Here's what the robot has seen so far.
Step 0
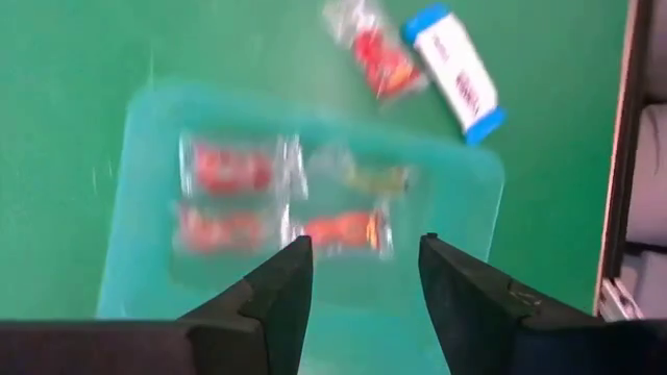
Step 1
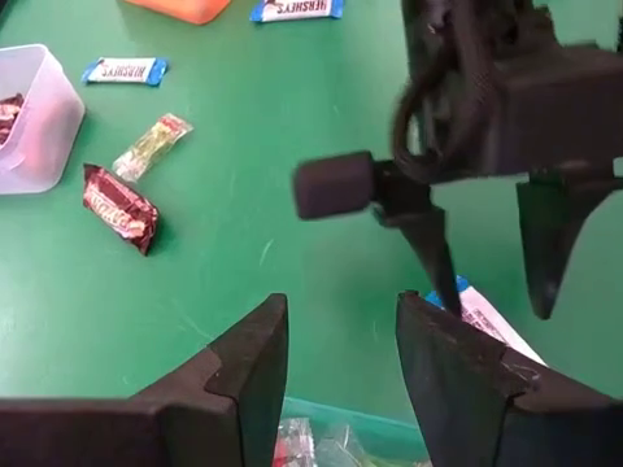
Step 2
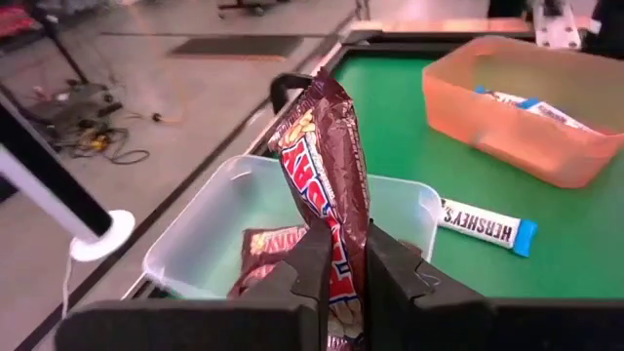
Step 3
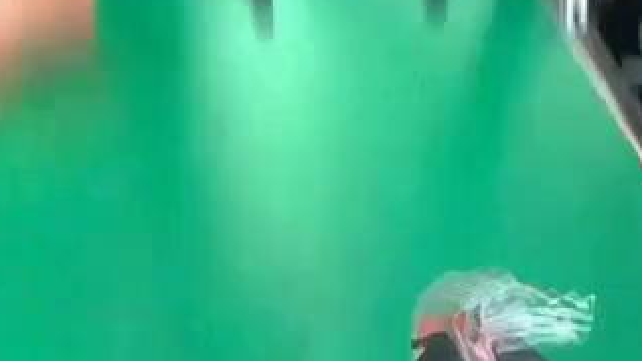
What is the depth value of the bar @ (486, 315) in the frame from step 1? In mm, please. about 263 millimeters
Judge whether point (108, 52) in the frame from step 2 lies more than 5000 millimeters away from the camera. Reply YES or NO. NO
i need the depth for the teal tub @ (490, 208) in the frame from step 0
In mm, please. about 256 millimeters
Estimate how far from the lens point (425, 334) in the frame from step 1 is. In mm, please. about 86 millimeters
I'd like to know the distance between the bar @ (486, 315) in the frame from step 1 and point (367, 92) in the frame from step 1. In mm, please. about 214 millimeters
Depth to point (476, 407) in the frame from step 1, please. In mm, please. about 66 millimeters
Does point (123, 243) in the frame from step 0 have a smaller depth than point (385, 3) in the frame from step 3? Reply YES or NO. YES
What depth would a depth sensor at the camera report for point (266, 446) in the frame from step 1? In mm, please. about 79 millimeters
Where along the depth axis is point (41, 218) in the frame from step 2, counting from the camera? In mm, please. about 1702 millimeters
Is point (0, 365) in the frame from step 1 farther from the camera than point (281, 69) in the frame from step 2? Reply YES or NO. NO
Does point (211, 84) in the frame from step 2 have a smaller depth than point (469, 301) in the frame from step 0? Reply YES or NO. NO
